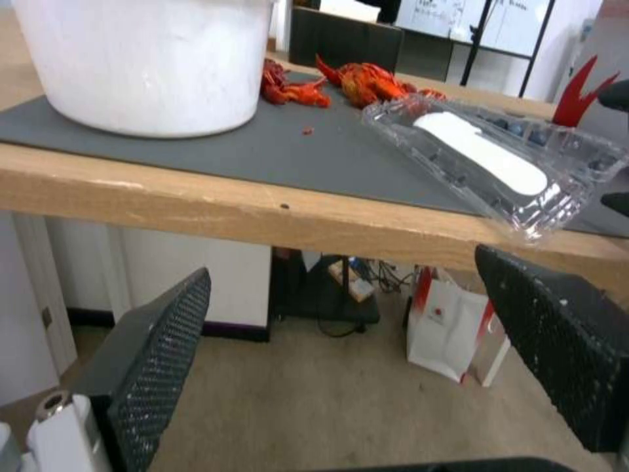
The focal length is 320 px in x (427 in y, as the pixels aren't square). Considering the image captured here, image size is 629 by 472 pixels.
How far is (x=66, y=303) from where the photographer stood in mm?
1053

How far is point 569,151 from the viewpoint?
349 millimetres

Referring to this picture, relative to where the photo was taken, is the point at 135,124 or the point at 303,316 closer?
the point at 135,124

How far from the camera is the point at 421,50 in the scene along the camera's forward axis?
2591 millimetres

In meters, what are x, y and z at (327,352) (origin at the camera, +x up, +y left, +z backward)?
(-0.306, -0.061, -1.162)

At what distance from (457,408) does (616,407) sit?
46.13 inches

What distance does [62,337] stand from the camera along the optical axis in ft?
3.159

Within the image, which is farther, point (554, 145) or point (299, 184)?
point (554, 145)

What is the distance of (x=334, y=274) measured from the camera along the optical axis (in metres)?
1.334

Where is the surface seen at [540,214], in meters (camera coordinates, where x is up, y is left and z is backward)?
(0.015, -0.178, -0.242)

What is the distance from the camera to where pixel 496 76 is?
2821 millimetres

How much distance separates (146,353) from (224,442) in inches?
36.45

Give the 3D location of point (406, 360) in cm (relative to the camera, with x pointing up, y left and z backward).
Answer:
(-33.7, -36.0, -118.9)

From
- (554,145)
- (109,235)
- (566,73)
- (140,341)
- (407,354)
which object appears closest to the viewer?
(140,341)

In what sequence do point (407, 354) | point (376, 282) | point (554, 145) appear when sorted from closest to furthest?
1. point (554, 145)
2. point (407, 354)
3. point (376, 282)

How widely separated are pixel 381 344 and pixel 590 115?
0.871m

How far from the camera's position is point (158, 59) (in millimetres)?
227

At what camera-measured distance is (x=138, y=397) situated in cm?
7.4

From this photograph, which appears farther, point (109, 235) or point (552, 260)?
point (109, 235)

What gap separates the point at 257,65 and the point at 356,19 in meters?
0.409

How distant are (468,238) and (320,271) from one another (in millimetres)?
1126

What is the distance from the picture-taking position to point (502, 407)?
3.632ft

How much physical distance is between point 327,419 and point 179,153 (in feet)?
2.890
